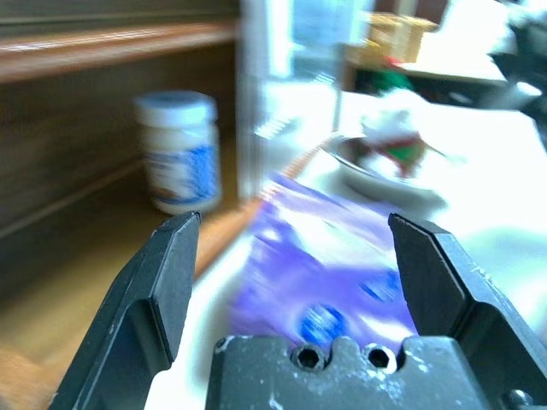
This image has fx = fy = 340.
Q1. Relative to the camera, is the spot at [447, 276] nearer than the spot at [202, 173]? Yes or no?
A1. yes

Q2. Where along the depth axis is the spot at [411, 182], counting from the camera?
A2. approximately 36.1 cm

Q3. Checking: how far is the spot at [365, 278] from my camera right now?
A3. approximately 19.5 cm

Q4. The spot at [355, 314]: more than 30 cm from the lens or not? Yes or no?
A4. no

